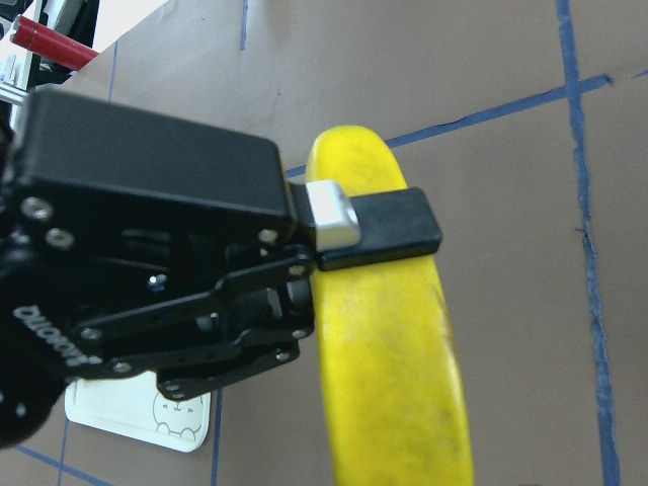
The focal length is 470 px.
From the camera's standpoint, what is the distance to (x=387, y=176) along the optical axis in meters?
0.155

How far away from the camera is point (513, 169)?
371 mm

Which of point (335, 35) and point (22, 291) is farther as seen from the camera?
point (335, 35)

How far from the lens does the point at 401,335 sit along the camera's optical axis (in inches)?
4.91

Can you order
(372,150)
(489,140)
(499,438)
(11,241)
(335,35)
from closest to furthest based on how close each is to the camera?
(11,241), (372,150), (499,438), (489,140), (335,35)

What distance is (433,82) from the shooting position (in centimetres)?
43.5

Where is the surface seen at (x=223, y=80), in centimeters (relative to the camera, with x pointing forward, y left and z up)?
(66.5, 14.5, 22.9)

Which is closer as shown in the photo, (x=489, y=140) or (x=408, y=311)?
(x=408, y=311)

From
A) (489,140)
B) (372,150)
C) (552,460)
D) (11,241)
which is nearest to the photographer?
(11,241)

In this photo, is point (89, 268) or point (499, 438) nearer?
point (89, 268)

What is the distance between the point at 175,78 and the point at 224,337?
708 millimetres

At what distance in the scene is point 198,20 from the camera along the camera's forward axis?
2.427 ft

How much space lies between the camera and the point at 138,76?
84.3 cm

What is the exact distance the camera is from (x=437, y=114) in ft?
1.397

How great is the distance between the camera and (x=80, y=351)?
0.132m

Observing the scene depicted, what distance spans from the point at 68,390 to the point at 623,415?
0.806 meters

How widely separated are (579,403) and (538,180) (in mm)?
162

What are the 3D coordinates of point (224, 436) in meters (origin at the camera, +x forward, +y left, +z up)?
(0.528, 0.114, -0.221)

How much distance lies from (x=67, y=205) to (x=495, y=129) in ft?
1.173

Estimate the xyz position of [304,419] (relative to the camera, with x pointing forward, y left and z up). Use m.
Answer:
(0.461, 0.021, -0.175)

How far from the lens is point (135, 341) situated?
0.452 ft
